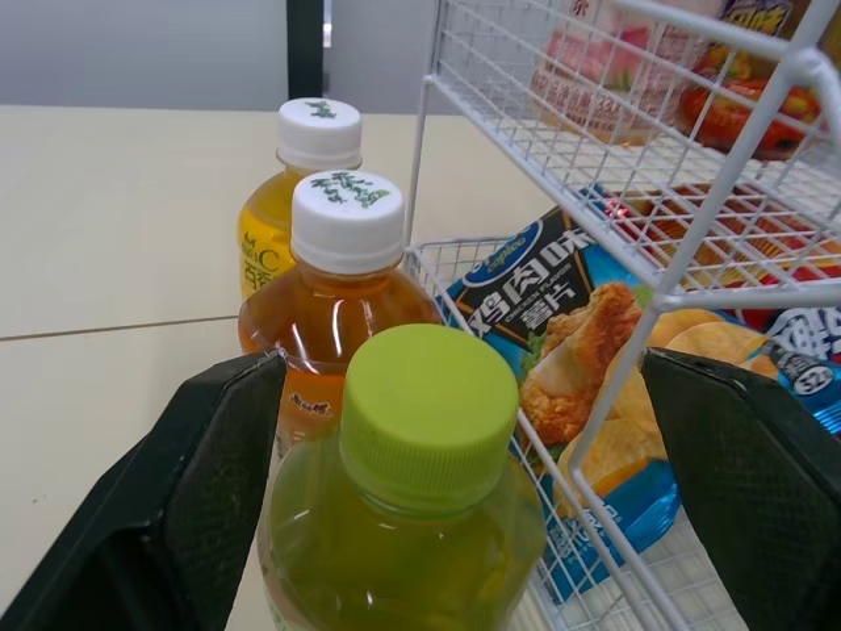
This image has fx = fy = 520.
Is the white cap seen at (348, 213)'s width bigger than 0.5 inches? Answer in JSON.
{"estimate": true}

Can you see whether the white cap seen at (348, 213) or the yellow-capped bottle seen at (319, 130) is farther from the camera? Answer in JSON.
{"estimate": "yellow-capped bottle"}

